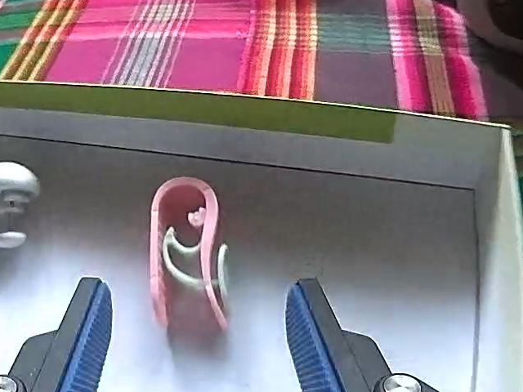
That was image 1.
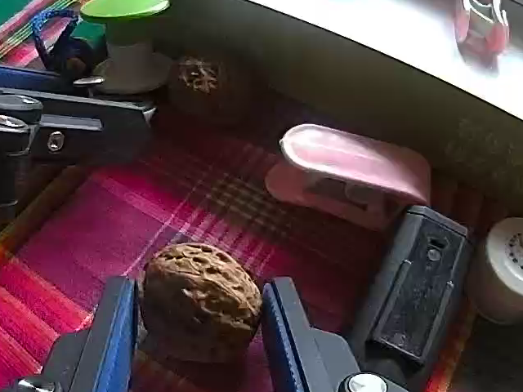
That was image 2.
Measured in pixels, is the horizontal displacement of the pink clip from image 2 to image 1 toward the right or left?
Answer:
left
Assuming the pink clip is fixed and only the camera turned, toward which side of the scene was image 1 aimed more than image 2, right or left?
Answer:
right
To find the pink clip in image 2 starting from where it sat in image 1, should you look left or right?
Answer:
right
